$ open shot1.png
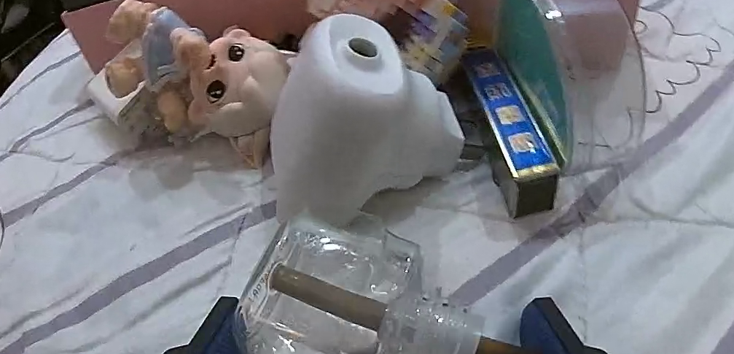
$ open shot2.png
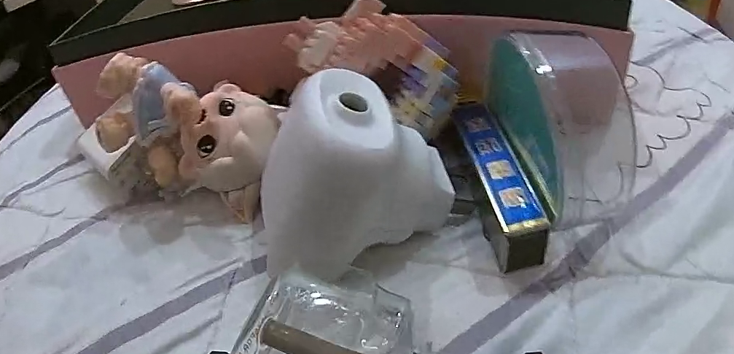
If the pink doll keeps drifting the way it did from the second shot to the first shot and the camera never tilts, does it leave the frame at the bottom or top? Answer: top
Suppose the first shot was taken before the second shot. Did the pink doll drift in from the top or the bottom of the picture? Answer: the top
